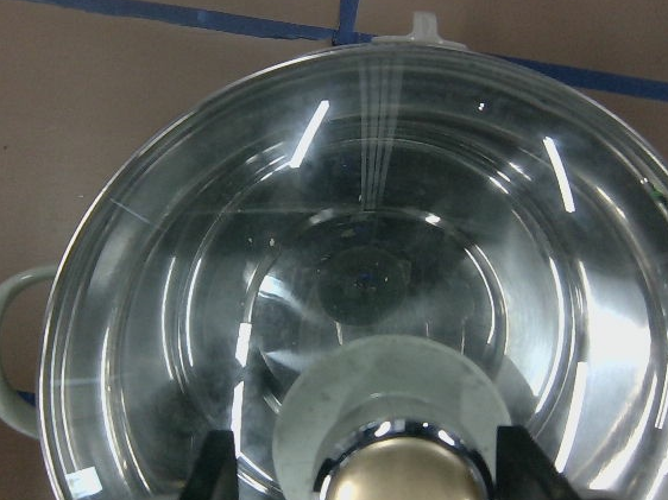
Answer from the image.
Q1. Which one is farther, camera-wise: the spot at pixel <39, 182> or the spot at pixel <253, 152>?
A1. spot at pixel <39, 182>

Q2. Would you say the spot at pixel <377, 65> or the spot at pixel <73, 206> is farther from the camera?
A2. spot at pixel <73, 206>

Q3. Tell me the distance between the spot at pixel <334, 257> and the spot at pixel <73, 206>. [centimeters] Number only.
A3. 15.9

Q4. From where the camera is, is the spot at pixel <543, 93> the more distant one compared to the spot at pixel <112, 11>? Reply YES or NO.
A4. NO.

Q5. What is the true 3D distance from the spot at pixel <543, 93> to the spot at pixel <377, 65> in centimeters? Number only.
A5. 5.4

Q6. How far is the spot at pixel <334, 257> from me, looking through this camera in centimeters? Number only.
A6. 27.9

Q7. What is the true 3D distance from the spot at pixel <253, 152> to the spot at pixel <112, 11> in centimeters? Number only.
A7. 16.4

